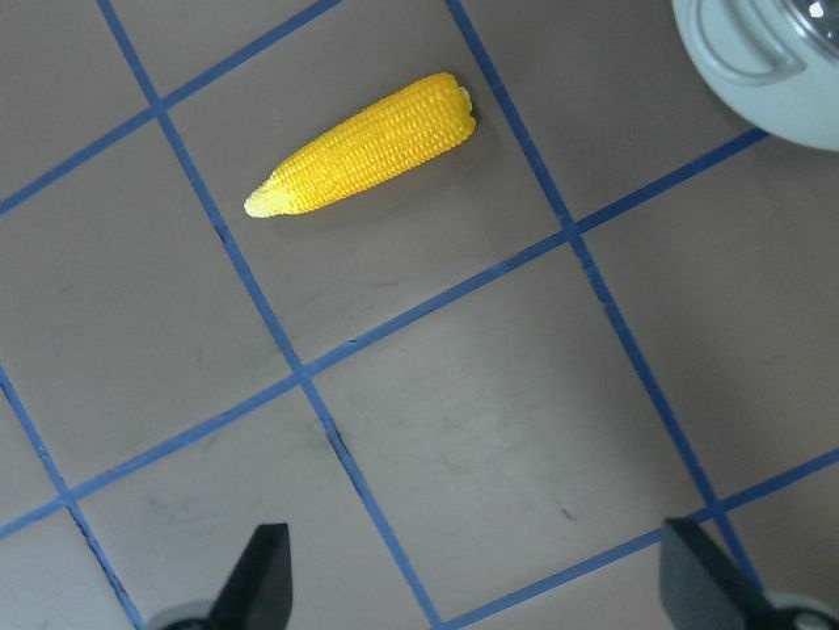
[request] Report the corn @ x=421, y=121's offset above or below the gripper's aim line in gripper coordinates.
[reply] up: 6.5 in
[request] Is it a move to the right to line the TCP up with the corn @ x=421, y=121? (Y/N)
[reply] N
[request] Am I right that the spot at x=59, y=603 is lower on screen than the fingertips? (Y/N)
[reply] Y
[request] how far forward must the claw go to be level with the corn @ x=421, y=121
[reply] 11.0 in
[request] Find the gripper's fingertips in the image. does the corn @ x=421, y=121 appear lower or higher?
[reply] higher
